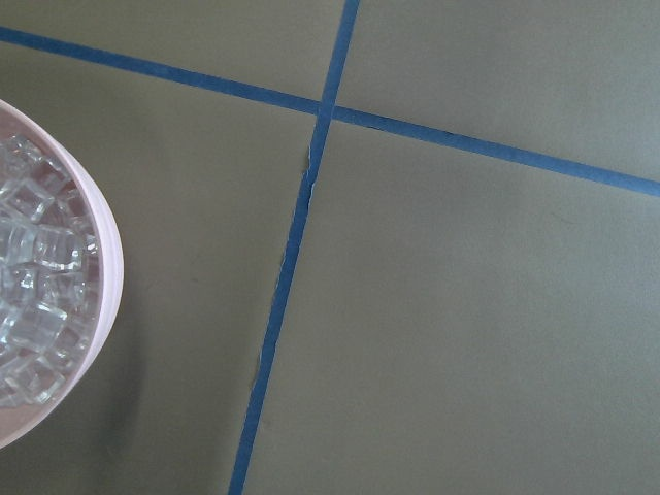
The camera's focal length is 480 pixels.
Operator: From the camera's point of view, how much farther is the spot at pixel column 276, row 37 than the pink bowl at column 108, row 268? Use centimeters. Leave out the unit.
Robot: 8.3
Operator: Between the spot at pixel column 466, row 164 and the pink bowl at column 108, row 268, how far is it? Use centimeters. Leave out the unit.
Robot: 24.2
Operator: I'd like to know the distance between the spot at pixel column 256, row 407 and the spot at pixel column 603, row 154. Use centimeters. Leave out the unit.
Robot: 30.7
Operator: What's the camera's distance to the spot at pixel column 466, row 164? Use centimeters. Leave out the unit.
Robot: 34.0
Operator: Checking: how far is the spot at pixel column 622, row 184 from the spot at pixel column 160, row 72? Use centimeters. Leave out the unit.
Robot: 33.9
